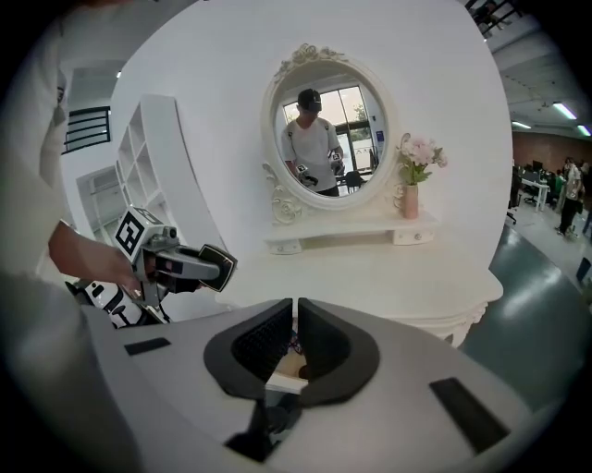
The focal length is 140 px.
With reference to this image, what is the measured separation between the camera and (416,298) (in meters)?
0.28

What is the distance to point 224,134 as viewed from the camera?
23.19 inches

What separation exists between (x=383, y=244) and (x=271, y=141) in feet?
2.07

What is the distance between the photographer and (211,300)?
2.631 ft

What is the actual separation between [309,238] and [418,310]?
1.596 feet

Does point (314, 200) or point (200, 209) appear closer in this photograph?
point (314, 200)

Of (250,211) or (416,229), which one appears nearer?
(416,229)

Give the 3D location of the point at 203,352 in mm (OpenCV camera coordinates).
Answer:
(-37, 47, 39)

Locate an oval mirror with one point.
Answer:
(329,139)

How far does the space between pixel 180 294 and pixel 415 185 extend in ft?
3.97

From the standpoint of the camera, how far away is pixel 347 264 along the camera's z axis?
48.2cm

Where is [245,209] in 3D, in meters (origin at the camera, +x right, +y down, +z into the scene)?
(-0.299, -0.143, 0.772)

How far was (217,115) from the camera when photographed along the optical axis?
1.783ft

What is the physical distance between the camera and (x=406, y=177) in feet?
1.39

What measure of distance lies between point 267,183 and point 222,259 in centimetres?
53.0

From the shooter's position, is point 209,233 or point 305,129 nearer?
point 305,129

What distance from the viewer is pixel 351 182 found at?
56.4 centimetres

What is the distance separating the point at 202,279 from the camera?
190mm
